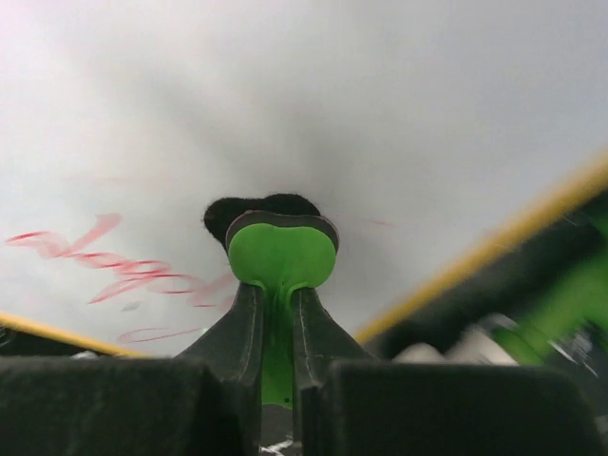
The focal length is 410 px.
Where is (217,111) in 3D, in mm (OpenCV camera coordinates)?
(-25, -33, 117)

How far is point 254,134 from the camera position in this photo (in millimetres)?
121

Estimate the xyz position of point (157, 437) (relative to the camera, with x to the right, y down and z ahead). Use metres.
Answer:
(-0.011, 0.016, 0.030)

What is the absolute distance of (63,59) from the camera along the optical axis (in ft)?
0.35

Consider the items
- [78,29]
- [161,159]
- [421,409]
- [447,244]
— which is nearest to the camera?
[421,409]

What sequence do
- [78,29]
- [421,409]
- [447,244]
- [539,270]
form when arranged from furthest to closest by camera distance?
[539,270] → [447,244] → [78,29] → [421,409]

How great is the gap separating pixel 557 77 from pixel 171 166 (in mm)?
113

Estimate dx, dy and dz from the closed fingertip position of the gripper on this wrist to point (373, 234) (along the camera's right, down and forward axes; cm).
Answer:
(4.0, -1.7, 0.4)

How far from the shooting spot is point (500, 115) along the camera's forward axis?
121 millimetres

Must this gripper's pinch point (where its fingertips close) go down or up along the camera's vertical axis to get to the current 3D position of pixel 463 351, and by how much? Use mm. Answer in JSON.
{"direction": "down", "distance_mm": 44}

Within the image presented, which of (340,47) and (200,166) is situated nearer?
(340,47)

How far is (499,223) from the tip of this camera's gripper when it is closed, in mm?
86

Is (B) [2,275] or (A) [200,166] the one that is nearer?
(A) [200,166]

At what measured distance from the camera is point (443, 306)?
237 mm

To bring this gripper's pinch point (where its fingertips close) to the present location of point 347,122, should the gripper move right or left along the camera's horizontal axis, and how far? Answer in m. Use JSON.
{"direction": "right", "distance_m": 0.027}

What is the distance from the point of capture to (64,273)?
169 millimetres

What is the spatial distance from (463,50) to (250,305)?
8.7 cm

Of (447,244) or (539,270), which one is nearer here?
(447,244)

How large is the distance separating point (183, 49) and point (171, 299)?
0.370 feet

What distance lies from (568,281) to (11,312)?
0.912 feet

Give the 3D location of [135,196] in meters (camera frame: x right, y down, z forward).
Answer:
(-0.057, -0.011, 0.138)

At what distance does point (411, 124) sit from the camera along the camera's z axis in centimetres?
12.1

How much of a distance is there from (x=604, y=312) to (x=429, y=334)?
8.5 centimetres

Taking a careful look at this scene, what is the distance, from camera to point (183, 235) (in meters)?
0.15

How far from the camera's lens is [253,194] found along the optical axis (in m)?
0.14

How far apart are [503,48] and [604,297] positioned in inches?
6.15

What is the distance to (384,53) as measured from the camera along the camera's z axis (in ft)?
0.35
